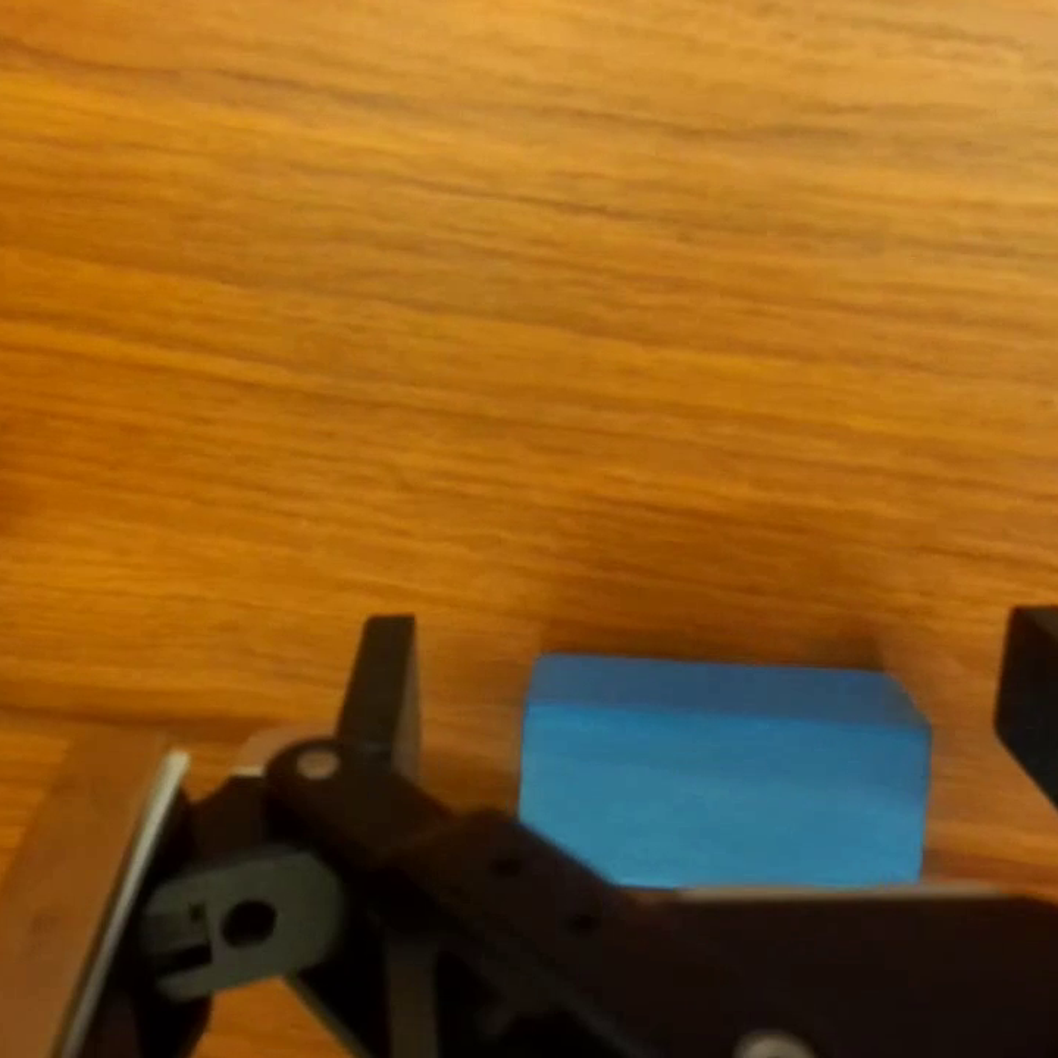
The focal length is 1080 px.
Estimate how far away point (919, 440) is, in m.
0.178
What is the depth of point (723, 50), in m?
0.169
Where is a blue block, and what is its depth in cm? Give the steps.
Location: (711, 773)
Endpoints: (522, 765), (926, 788)
Size in the image = sqrt((926 - 522)^2 + (788 - 765)^2) = 405 px
Physical size ≈ 5.9 cm
Depth = focal length * physical size / size in the image = 1080 * 5.9 / 405 = 15.7 cm
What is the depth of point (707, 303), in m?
0.177
